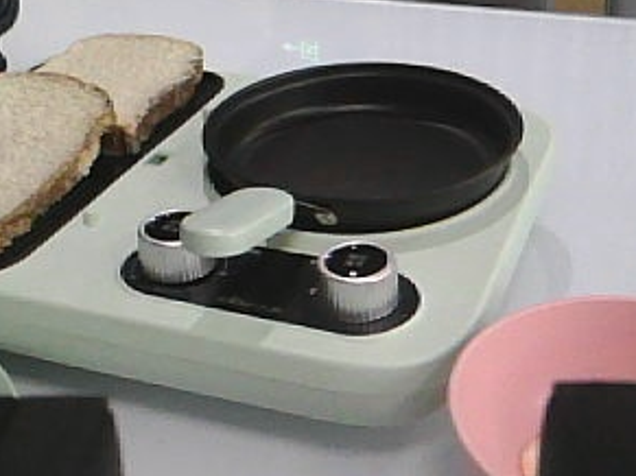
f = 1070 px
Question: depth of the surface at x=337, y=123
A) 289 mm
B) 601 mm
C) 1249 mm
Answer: B) 601 mm

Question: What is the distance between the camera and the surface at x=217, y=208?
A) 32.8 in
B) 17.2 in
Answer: B) 17.2 in

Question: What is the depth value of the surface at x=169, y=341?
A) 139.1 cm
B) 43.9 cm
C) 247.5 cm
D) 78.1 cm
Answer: B) 43.9 cm

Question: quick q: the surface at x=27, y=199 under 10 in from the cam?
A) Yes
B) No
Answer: B) No

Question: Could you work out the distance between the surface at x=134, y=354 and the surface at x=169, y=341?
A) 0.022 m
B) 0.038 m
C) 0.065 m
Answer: A) 0.022 m

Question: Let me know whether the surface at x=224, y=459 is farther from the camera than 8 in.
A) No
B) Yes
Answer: B) Yes

